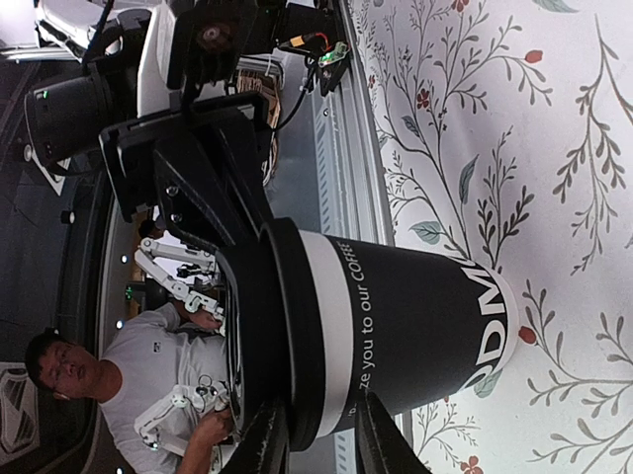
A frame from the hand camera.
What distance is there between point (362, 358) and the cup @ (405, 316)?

21 mm

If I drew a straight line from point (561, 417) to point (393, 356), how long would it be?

88 mm

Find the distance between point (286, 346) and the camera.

90 mm

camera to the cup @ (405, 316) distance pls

103 mm

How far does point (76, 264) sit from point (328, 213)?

4262 mm

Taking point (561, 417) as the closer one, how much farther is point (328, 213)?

270 mm

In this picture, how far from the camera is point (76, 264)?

3403 mm

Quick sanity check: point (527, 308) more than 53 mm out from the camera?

yes

